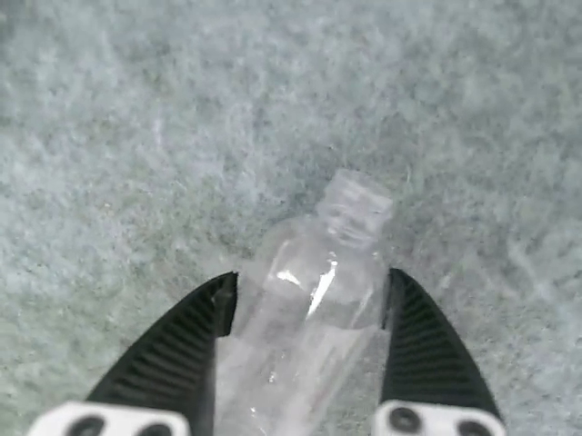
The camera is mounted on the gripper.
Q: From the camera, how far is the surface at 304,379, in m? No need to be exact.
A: 0.15
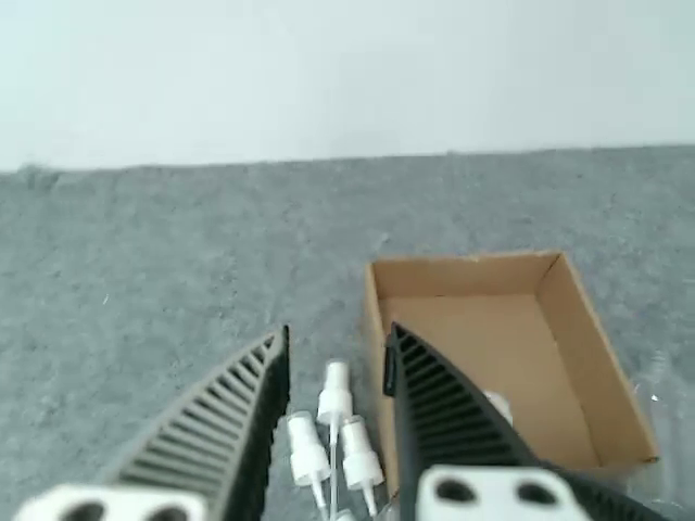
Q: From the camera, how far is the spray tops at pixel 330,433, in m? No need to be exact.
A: 0.33
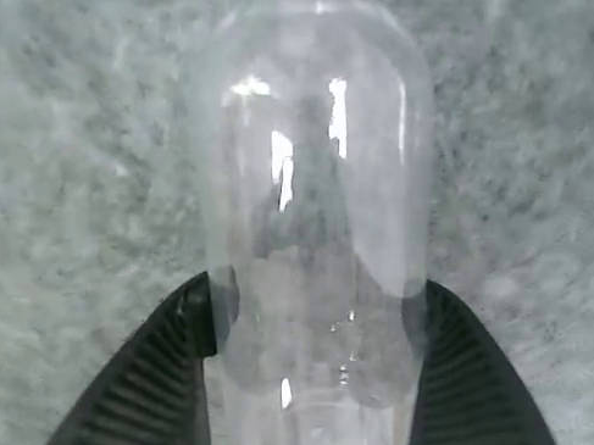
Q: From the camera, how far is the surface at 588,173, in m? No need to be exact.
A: 0.12
